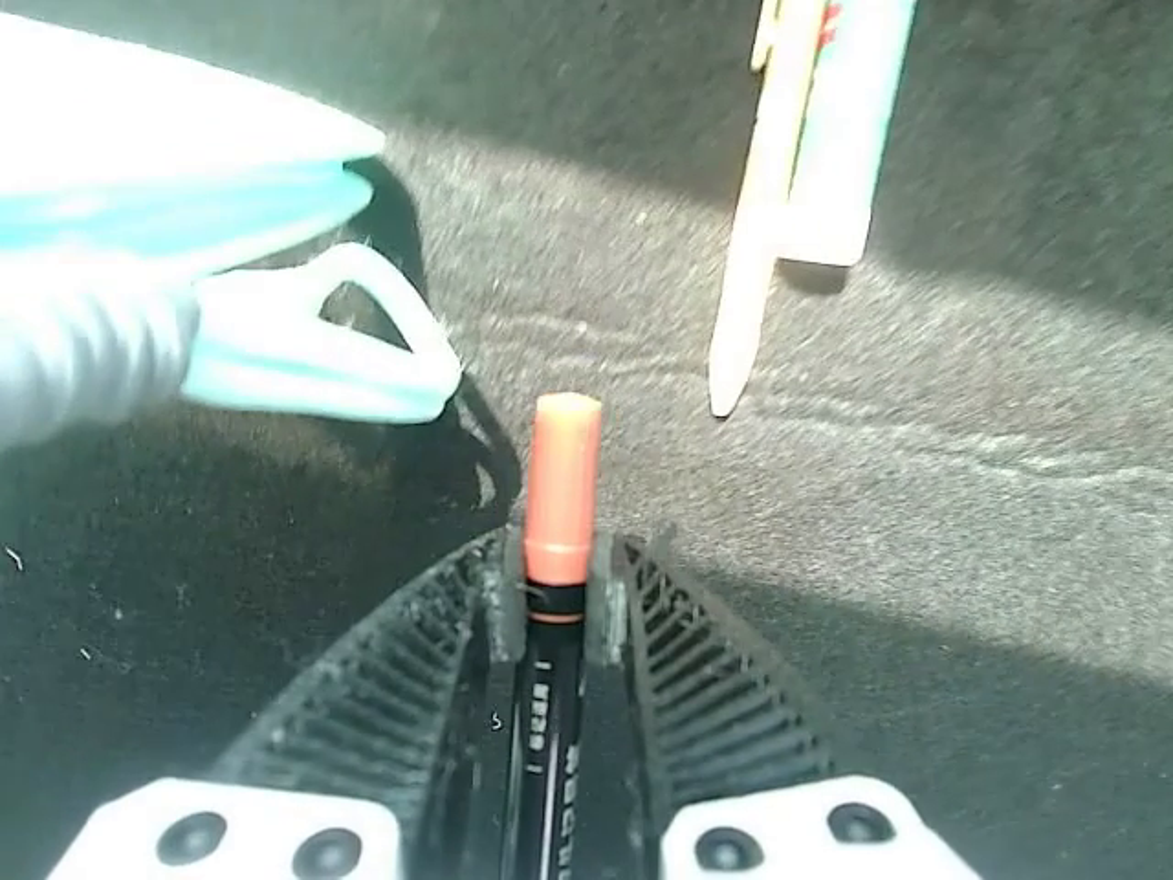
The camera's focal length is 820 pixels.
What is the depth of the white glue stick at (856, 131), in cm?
21.3
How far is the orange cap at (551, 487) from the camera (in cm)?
13.7
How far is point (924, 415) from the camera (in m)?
0.233
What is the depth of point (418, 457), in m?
0.238
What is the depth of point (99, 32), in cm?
21.4
